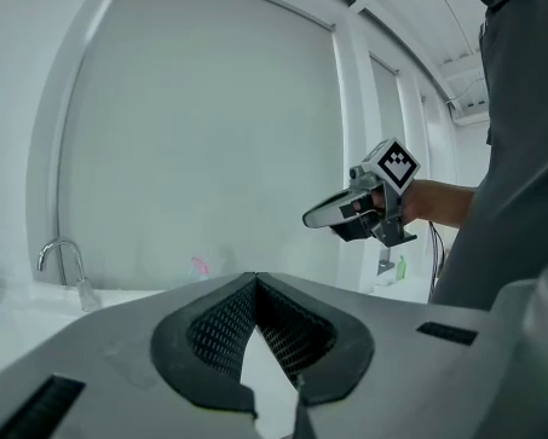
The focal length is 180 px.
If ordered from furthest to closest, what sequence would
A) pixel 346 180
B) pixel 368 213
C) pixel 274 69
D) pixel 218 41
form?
pixel 346 180 → pixel 274 69 → pixel 218 41 → pixel 368 213

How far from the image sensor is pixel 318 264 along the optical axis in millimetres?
1161

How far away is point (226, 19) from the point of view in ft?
2.08

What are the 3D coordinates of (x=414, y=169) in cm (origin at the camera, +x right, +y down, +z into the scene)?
(22.3, -6.9, 24.9)

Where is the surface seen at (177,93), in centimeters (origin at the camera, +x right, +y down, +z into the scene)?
(-42.9, -55.6, 62.3)

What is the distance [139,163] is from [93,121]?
11.40 inches

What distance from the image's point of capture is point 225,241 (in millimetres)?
848

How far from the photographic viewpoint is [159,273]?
721 millimetres

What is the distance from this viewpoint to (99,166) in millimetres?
529

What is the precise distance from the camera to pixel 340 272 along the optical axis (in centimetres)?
124.9

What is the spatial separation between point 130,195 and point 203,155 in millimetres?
364

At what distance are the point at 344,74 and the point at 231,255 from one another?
1.40m

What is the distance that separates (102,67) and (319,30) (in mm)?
1492

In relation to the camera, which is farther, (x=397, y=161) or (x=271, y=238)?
(x=271, y=238)

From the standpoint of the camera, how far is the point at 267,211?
93.0 cm

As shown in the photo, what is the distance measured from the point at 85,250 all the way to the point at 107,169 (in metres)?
0.36

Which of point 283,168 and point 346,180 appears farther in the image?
point 346,180

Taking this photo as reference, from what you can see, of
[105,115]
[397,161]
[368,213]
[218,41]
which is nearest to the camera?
[397,161]

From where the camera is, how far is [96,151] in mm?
508

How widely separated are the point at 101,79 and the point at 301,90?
1078 mm

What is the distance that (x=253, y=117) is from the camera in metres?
0.82

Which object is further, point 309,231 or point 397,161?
point 309,231

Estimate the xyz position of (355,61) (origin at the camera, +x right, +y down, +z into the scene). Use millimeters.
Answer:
(598, -1047, 928)
